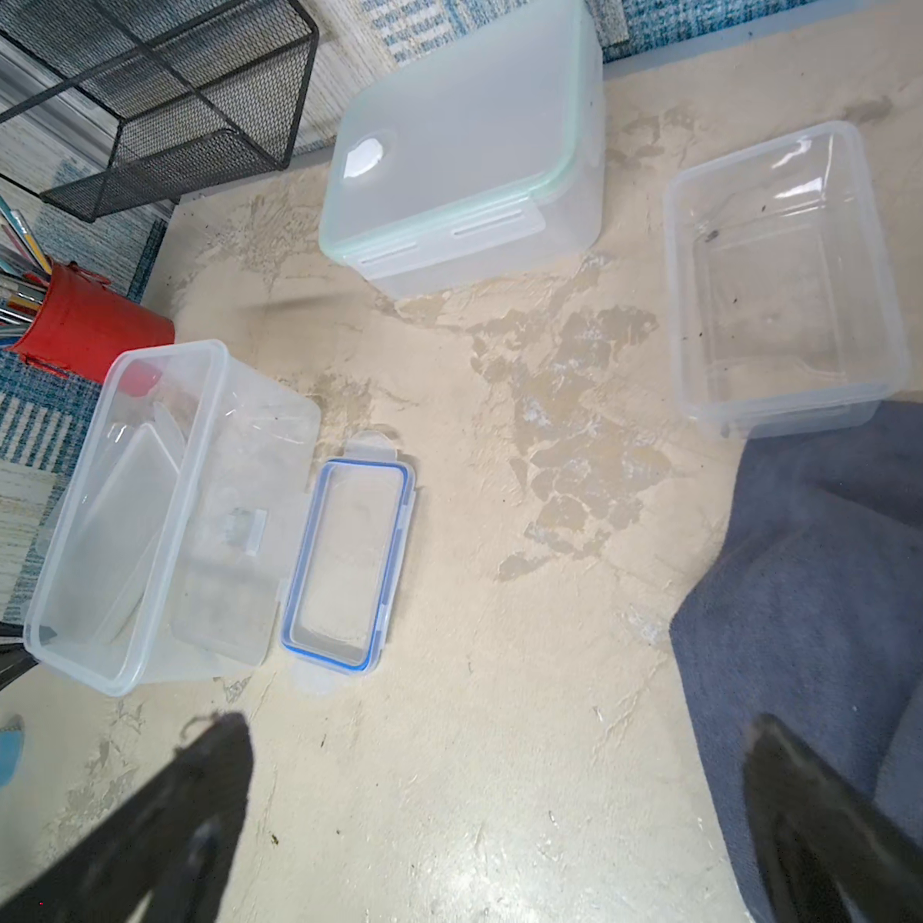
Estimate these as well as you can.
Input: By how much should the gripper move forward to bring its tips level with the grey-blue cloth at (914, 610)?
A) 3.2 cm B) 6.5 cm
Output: B) 6.5 cm
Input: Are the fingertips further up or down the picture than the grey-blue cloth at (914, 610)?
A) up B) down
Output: B) down
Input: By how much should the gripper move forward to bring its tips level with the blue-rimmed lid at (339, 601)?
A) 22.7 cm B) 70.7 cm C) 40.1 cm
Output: A) 22.7 cm
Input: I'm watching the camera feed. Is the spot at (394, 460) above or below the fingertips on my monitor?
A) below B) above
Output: B) above
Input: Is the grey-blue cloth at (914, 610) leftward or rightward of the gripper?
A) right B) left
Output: A) right
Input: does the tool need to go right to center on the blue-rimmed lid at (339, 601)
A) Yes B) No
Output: B) No
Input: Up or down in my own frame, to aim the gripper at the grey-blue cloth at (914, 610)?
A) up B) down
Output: B) down
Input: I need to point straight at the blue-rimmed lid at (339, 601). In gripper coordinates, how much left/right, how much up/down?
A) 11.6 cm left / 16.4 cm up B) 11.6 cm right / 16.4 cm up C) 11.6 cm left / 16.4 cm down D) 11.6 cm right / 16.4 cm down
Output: C) 11.6 cm left / 16.4 cm down
